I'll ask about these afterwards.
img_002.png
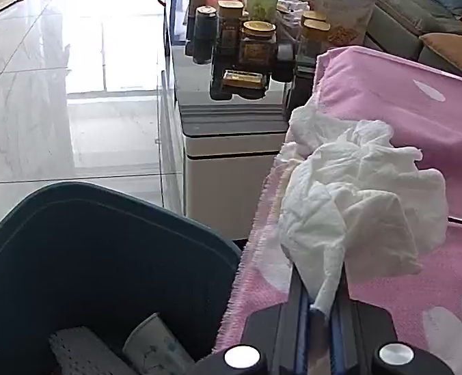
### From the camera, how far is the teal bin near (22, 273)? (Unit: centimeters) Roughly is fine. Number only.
30

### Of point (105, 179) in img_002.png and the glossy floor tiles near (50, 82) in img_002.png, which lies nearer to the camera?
point (105, 179) in img_002.png

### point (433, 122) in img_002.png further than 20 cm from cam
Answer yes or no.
Yes.

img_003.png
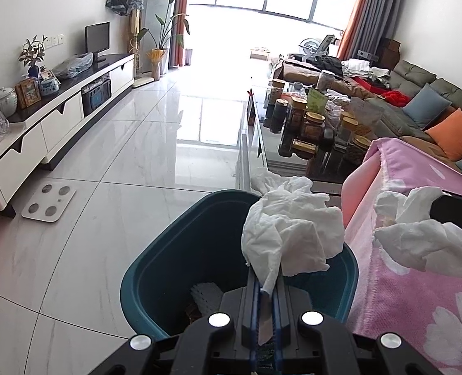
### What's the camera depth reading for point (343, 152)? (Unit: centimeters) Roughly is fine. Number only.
97

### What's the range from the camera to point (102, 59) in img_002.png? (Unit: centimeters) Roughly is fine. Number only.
192

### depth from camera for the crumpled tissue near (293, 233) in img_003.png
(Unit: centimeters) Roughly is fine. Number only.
11

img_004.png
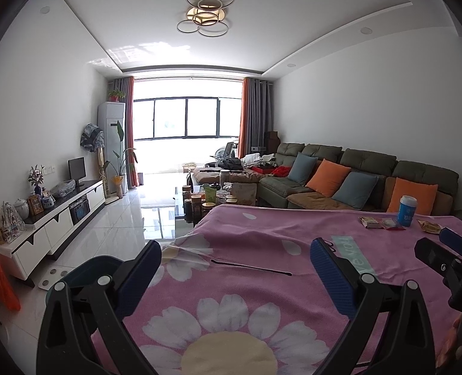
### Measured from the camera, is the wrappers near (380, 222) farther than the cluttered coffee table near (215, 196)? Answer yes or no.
No.

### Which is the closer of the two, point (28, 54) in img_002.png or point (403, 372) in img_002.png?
point (403, 372) in img_002.png

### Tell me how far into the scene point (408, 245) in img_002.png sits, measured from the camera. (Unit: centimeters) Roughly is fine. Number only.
11

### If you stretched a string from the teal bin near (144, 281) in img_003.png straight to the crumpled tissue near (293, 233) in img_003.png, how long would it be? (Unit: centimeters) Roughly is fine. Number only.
17

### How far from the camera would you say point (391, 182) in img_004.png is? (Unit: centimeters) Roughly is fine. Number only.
107

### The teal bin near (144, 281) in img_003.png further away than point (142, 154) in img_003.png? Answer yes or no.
No.

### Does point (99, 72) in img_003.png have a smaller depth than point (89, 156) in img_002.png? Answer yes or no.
No.

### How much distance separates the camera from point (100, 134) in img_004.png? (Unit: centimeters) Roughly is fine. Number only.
231

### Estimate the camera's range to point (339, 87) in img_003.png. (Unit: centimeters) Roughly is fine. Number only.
203

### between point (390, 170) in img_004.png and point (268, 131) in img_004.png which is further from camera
point (268, 131) in img_004.png

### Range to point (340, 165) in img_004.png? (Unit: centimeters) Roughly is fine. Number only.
162

